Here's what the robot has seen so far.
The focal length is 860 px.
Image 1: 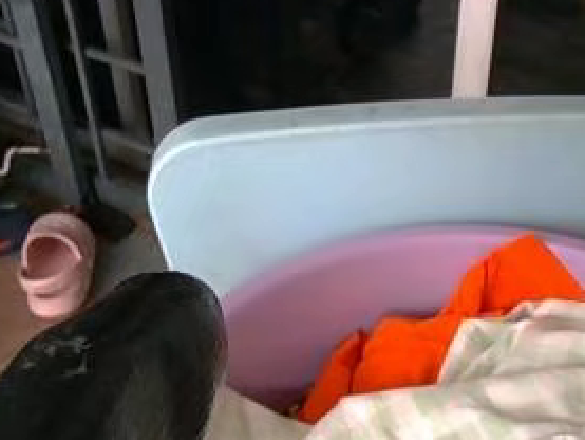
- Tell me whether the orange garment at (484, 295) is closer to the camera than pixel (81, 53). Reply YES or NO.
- YES.
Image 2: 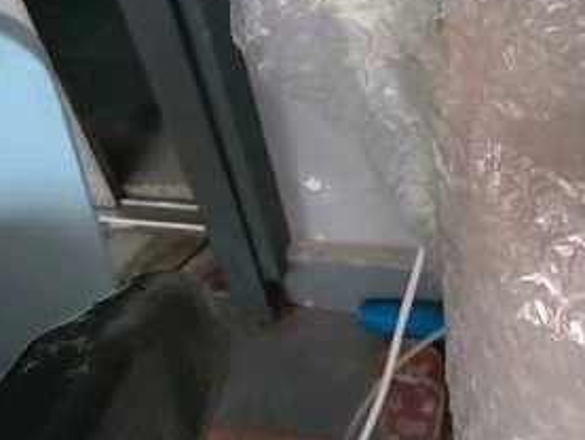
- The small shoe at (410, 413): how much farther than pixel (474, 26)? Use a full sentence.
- The additional distance from the camera to the small shoe at (410, 413), beyond pixel (474, 26), is 78.1 centimetres.
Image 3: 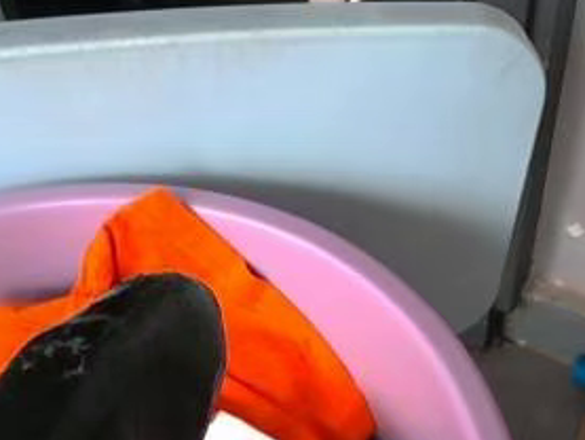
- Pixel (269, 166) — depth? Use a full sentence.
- The z-distance from the camera to pixel (269, 166) is 39.6 centimetres.
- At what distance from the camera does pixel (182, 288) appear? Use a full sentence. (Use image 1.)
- The depth of pixel (182, 288) is 9.7 centimetres.
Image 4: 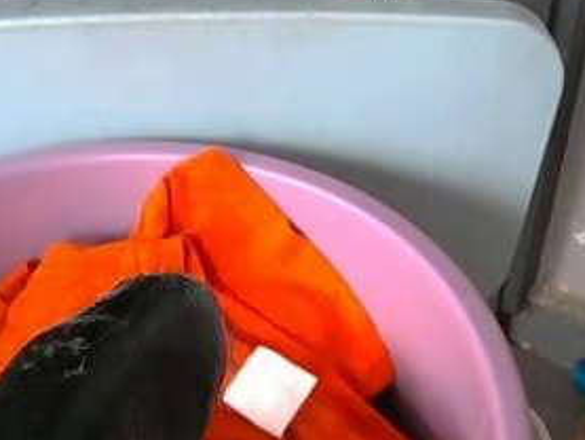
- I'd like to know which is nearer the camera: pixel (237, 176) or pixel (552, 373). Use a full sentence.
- Checking pixel (237, 176) against pixel (552, 373), the one with less depth is pixel (237, 176).
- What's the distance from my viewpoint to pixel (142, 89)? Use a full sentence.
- Pixel (142, 89) sits 42.4 centimetres from the camera.
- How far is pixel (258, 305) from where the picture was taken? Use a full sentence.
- The estimated depth of pixel (258, 305) from the camera is 41.0 centimetres.
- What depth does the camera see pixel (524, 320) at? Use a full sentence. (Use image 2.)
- Measured from the camera, pixel (524, 320) is 15.9 centimetres away.
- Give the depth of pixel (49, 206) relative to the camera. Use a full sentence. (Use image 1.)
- The camera is separated from pixel (49, 206) by 140.2 centimetres.
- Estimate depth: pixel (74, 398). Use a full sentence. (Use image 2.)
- Pixel (74, 398) sits 7.2 centimetres from the camera.
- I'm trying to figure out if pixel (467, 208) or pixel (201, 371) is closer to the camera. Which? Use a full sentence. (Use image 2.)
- Of pixel (467, 208) and pixel (201, 371), the lower depth value goes to pixel (201, 371).
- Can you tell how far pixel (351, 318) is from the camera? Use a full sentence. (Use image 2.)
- The depth of pixel (351, 318) is 102.9 centimetres.
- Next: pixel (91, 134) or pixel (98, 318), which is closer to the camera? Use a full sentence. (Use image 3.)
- Of pixel (91, 134) and pixel (98, 318), the camera is closer to pixel (98, 318).
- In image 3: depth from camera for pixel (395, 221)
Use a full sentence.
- The estimated depth of pixel (395, 221) from the camera is 41.9 centimetres.
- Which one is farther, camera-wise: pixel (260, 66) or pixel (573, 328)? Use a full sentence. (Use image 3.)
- Of pixel (260, 66) and pixel (573, 328), the one with the larger depth is pixel (573, 328).
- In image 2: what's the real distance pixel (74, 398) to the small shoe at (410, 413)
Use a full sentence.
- The vector from pixel (74, 398) to the small shoe at (410, 413) has a length of 87.5 centimetres.
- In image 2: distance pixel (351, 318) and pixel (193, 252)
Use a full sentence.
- The direct distance between pixel (351, 318) and pixel (193, 252) works out to 24.3 centimetres.
